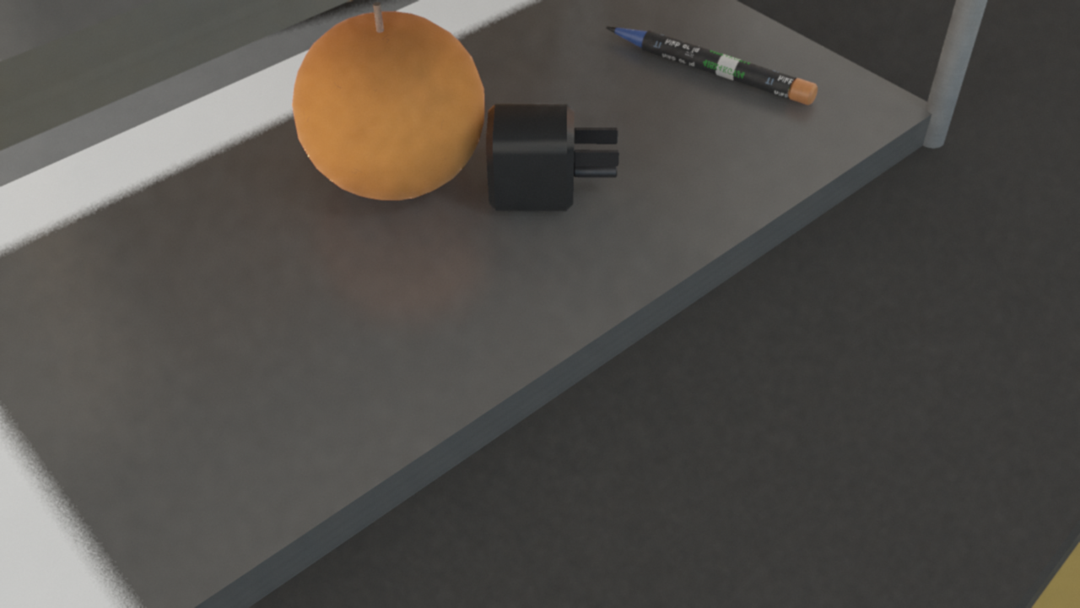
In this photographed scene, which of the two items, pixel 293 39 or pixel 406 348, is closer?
pixel 406 348

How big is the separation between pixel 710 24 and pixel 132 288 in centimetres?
26.9

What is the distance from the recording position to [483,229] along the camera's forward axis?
414 mm

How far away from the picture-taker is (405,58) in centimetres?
38.3

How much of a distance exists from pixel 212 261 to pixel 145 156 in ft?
0.229

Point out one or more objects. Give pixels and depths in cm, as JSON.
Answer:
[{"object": "pen", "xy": [721, 64], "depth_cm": 47.1}]

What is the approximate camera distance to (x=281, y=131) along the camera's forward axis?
0.455 m

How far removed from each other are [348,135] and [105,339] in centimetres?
10.4

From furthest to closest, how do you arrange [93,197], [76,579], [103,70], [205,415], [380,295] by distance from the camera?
[93,197] → [380,295] → [205,415] → [76,579] → [103,70]

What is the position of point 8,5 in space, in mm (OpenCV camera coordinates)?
(-94, -53, 202)

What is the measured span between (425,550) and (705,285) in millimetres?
140

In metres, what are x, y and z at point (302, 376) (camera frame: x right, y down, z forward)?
(-0.076, 0.023, 0.366)

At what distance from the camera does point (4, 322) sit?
1.259 feet

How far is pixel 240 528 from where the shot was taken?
32.6 cm

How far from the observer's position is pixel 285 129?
17.94 inches

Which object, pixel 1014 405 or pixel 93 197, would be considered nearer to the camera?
pixel 1014 405

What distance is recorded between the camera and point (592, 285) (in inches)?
15.47

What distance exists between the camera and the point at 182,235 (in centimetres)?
41.3
